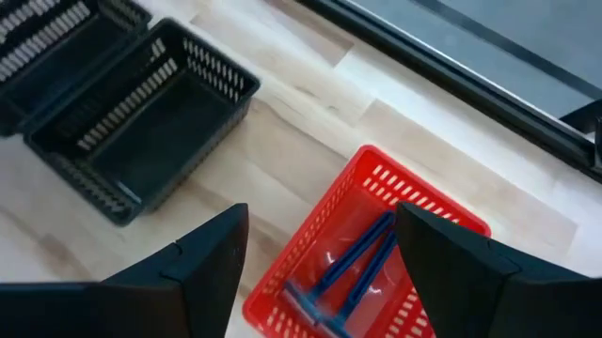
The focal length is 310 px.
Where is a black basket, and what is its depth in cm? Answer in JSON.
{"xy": [124, 140], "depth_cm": 28.7}
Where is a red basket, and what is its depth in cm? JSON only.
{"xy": [374, 183], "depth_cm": 26.4}
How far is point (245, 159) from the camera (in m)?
0.288
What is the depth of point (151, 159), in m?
0.283
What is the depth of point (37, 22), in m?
0.295
